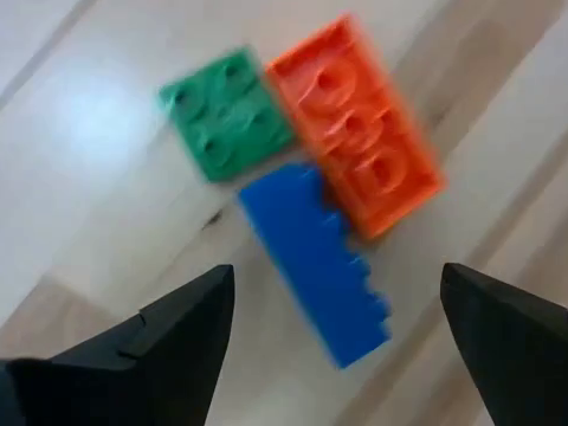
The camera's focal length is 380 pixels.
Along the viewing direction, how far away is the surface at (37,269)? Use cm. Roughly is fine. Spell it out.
thirteen centimetres
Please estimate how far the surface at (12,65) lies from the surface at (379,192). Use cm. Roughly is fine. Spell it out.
twelve centimetres
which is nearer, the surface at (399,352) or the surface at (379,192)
the surface at (379,192)
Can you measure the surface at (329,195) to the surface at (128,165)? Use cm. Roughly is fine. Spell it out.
seven centimetres
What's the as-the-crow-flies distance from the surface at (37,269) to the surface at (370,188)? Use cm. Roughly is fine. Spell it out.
twelve centimetres
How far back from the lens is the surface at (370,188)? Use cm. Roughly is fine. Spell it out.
twelve centimetres
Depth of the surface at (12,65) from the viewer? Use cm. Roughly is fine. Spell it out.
twelve centimetres
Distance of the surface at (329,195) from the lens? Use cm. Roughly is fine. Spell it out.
thirteen centimetres
